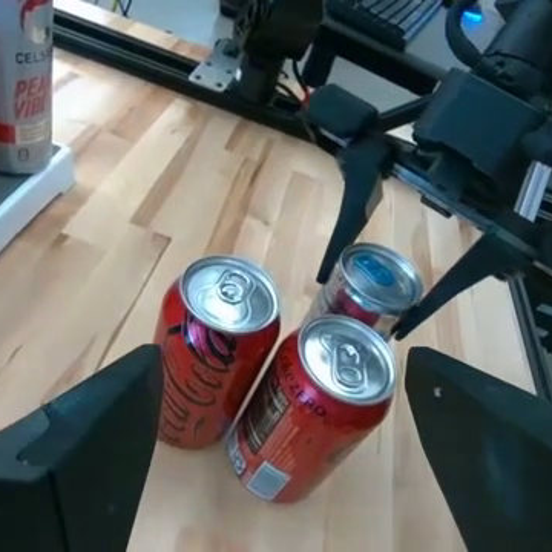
Query: If y coordinates were measured upward from the bottom edge of the photo, which of the red can at pixel <322, 397> or the lowest dark-topped can at pixel <370, 292> would have the smaller y?
Result: The red can.
Query: If a gradient fades the image to black at its bottom edge, which of the red can at pixel <322, 397> or the lowest dark-topped can at pixel <370, 292> would be dimmed more?
Result: The red can.
Query: Without any mirroring error, which side of the gripper does the lowest dark-topped can at pixel <370, 292> show up on in the camera image, right or left?
Result: Right.
